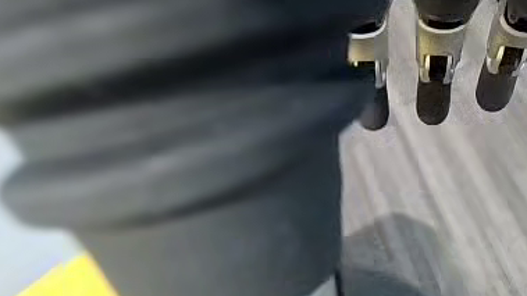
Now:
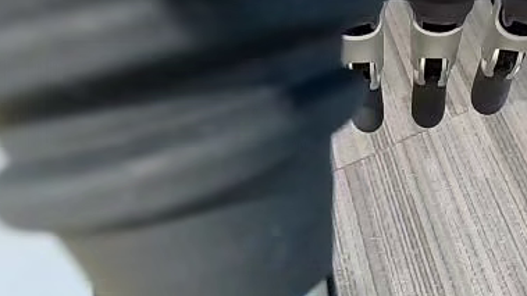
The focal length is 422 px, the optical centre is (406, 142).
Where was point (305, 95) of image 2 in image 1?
on the gripper
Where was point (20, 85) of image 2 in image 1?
on the gripper
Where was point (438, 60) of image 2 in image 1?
on the gripper
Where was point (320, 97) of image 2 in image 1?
on the gripper
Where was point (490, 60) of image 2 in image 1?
on the gripper
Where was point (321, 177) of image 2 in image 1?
on the gripper
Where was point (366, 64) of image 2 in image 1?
on the gripper
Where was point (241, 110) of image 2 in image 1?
on the gripper
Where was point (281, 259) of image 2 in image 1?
on the gripper
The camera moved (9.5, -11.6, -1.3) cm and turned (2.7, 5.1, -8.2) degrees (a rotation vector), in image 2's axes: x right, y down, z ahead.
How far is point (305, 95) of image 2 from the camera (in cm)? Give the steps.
Match in image 1: it moves with the camera, so can't triangulate
Estimated depth ≈ 5.5 cm
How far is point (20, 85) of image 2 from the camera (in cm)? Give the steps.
Match in image 1: it moves with the camera, so can't triangulate
Estimated depth ≈ 4.2 cm
